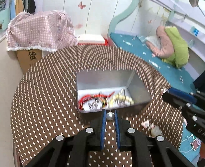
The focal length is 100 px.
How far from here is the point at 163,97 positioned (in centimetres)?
13.5

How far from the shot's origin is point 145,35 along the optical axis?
1571mm

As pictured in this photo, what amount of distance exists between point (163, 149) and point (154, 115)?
216mm

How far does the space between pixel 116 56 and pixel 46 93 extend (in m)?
0.311

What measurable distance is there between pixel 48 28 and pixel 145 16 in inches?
61.00

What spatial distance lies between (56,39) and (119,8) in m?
1.063

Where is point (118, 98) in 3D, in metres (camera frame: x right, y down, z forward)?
(0.042, 0.040, 0.245)

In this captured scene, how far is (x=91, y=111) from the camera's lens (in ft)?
0.468

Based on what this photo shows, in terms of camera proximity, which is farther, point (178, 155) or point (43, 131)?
point (43, 131)

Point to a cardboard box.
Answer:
(28,58)

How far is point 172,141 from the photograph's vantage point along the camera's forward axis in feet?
0.552

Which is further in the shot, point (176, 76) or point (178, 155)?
point (176, 76)

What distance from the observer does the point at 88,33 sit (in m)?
1.427

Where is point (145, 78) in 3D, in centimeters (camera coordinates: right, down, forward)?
(15.9, -2.2, 33.3)

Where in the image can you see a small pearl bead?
(110,116)

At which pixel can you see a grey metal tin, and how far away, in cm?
(108, 76), 22.9 cm

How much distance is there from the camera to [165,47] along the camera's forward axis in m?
1.020

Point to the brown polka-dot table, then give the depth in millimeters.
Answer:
[47,96], 221 millimeters

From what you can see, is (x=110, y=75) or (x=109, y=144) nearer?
(x=109, y=144)

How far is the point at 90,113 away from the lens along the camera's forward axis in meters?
0.144

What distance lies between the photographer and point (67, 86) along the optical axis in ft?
0.832
